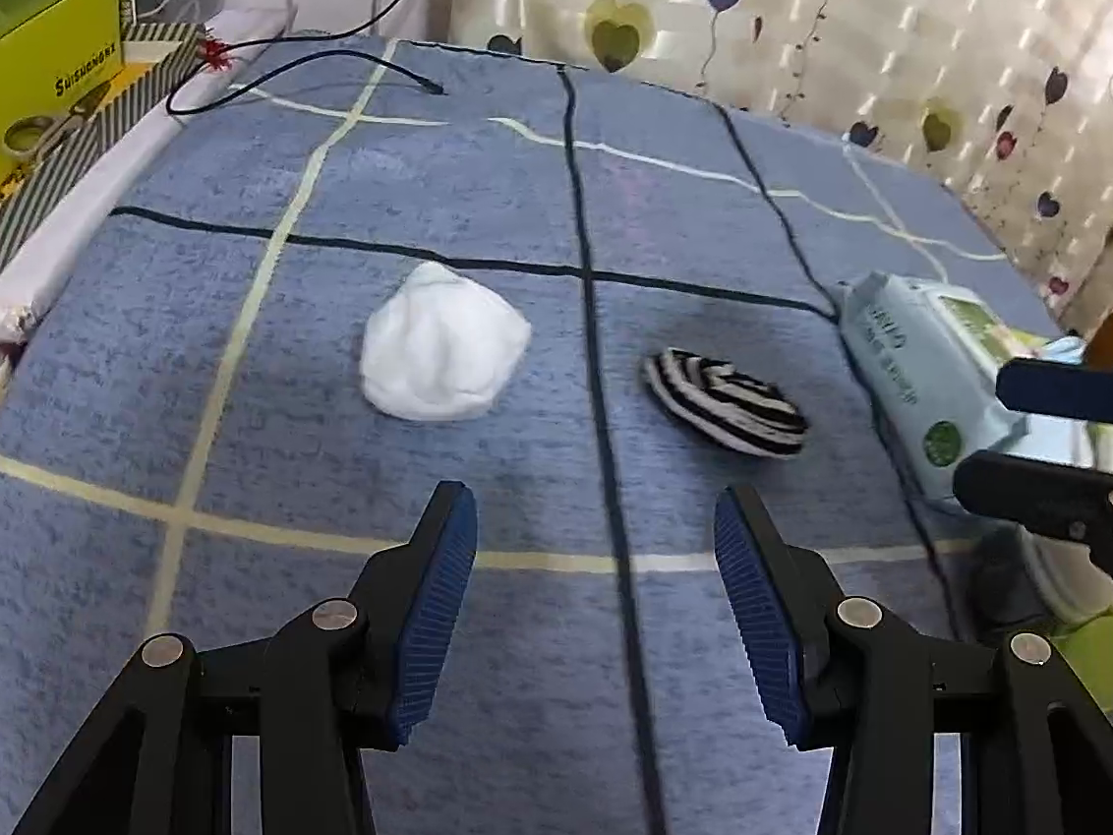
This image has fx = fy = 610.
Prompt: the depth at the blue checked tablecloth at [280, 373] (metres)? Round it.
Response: 0.23

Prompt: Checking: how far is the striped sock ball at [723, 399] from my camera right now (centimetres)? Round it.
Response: 25

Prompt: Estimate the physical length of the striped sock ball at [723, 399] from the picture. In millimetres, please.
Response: 80

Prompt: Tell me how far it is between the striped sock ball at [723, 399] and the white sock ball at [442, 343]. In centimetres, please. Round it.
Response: 12

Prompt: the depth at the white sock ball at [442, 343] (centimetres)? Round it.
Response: 20

